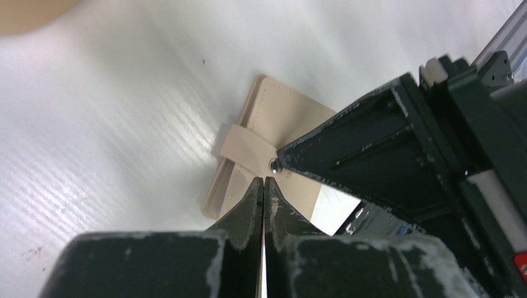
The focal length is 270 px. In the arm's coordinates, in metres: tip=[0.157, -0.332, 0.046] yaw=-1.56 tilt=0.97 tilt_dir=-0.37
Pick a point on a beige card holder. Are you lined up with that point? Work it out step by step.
Beige card holder: at (282, 114)
Where the gripper would land if lowered straight down: (237, 176)
Error right in the picture ≈ 0.023 m
Error up in the picture ≈ 0.041 m
Picture right, in the arm's axes = (cos(yaw), sin(yaw)) = (cos(-1.56), sin(-1.56)) = (0.011, -1.000)
Picture up, in the arm's axes = (-sin(yaw), cos(yaw)) = (1.000, 0.011)
Move = error right × picture right + error up × picture up = 0.023 × (0.011, -1.000) + 0.041 × (1.000, 0.011) = (0.041, -0.023) m
New position = tip + move = (0.157, -0.332) + (0.041, -0.023) = (0.198, -0.355) m
Distance to move = √(0.041² + (-0.023)²) = 0.047 m
Lined up (within 0.02 m)? 0.047 ≥ 0.02, so no
